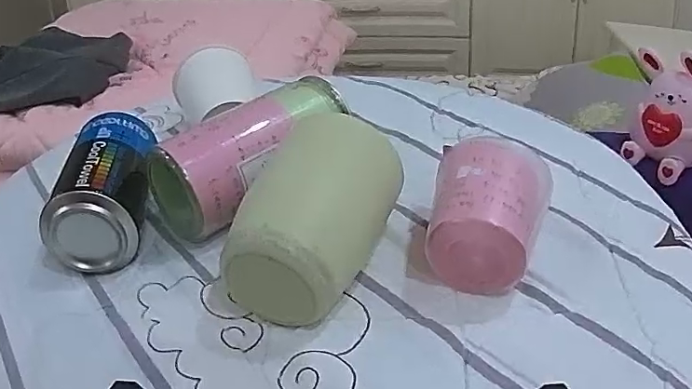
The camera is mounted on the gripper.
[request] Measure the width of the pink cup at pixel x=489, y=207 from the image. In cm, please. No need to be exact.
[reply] About 6 centimetres across.
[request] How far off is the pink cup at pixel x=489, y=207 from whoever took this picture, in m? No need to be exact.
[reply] 0.28 metres from the camera.
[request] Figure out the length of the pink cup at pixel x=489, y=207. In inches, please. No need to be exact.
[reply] Looks like 3 inches.
